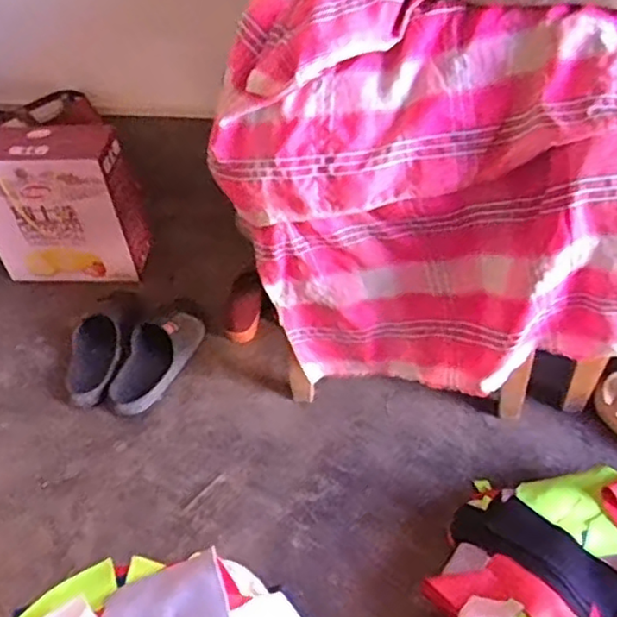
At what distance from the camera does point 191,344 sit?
4.078 feet

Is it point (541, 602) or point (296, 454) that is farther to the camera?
point (296, 454)

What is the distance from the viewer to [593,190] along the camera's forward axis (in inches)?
27.71

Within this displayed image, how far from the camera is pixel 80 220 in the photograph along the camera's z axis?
1.309 meters

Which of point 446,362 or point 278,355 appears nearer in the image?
point 446,362

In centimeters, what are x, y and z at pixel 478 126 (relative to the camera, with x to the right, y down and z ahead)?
(19.4, -20.8, 77.0)

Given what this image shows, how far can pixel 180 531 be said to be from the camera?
1.061 meters

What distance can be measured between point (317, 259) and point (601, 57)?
0.415 metres

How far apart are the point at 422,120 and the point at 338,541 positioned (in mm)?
611

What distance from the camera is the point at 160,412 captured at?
1.178 metres

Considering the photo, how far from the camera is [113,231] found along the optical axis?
4.343 feet

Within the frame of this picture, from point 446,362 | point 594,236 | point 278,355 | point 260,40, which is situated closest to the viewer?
point 594,236

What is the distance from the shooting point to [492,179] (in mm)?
783

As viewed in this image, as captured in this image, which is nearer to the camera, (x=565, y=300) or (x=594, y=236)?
(x=594, y=236)

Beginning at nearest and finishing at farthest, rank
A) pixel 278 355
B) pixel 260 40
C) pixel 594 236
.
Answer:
pixel 594 236 < pixel 260 40 < pixel 278 355

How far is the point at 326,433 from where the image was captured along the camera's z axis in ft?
3.745

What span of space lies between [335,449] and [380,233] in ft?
1.334

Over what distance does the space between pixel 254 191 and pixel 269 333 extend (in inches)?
17.67

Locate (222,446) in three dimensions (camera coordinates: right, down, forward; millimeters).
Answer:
(-146, 233, 1140)

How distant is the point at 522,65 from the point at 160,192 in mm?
852

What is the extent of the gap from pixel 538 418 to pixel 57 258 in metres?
0.977

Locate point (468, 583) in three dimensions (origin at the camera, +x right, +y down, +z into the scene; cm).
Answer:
(20.2, 34.9, 86.5)

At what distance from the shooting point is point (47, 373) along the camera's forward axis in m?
1.251
